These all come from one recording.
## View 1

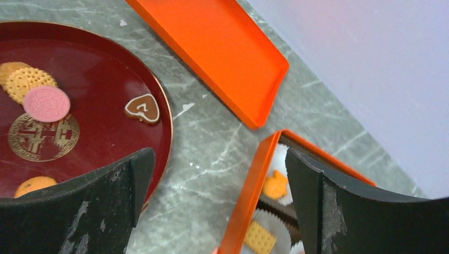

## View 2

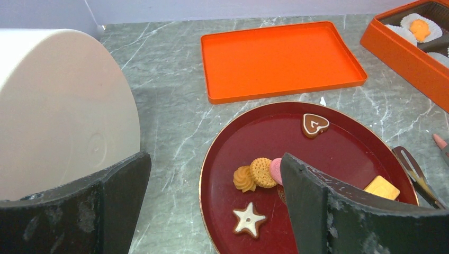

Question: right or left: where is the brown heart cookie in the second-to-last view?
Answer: left

